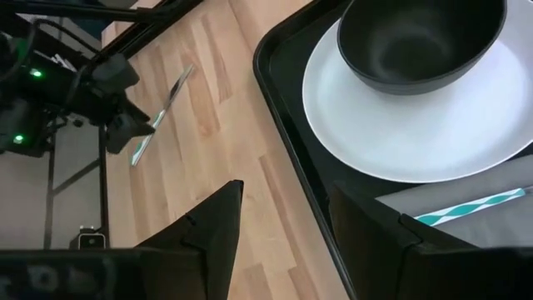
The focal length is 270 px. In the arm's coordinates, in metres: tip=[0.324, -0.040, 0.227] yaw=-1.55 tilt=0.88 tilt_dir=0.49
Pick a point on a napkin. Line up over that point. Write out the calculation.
Napkin: at (492, 218)
Spot straight below the gripper: (375, 237)
Error right in the image: about 0.105 m
Error up in the image: about 0.012 m
Image right, in the arm's axes = (cos(yaw), sin(yaw)) = (cos(-1.55), sin(-1.55)) = (0.021, -1.000)
Image up, in the arm's axes = (-sin(yaw), cos(yaw)) = (1.000, 0.021)
Move = error right * image right + error up * image up = 0.105 * (0.021, -1.000) + 0.012 * (1.000, 0.021) = (0.014, -0.105) m
New position = tip + move = (0.324, -0.040) + (0.014, -0.105) = (0.338, -0.145) m
Distance to move = sqrt(0.014^2 + (-0.105)^2) = 0.106 m
Already lined up (within 0.02 m)? 0.106 >= 0.02, so no
